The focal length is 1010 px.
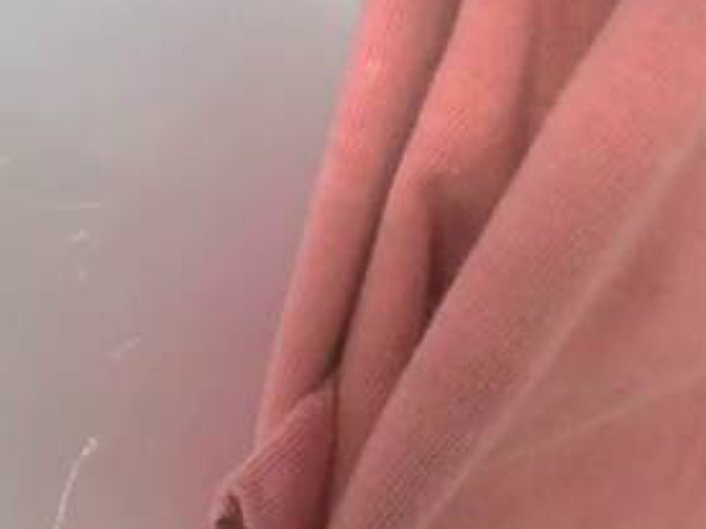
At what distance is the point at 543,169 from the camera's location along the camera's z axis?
11.2 centimetres

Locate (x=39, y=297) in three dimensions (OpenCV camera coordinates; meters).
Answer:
(-0.080, 0.009, 0.254)

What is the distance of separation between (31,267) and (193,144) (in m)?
0.063

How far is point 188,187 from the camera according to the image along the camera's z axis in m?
0.291

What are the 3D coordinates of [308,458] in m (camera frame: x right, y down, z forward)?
(-0.005, 0.020, 0.102)

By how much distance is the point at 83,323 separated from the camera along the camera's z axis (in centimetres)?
26.7

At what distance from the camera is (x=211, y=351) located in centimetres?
31.4

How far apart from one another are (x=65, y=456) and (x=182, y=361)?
49 mm

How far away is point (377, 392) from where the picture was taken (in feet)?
0.352

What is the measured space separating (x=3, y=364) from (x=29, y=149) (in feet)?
0.176

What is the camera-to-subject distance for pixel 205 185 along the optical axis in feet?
0.976

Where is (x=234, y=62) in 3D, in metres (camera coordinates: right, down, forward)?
(-0.034, -0.057, 0.297)

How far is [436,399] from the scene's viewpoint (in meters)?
0.104

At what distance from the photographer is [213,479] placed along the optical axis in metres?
0.326

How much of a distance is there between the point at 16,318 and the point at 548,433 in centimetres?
14.8

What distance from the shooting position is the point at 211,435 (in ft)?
1.055
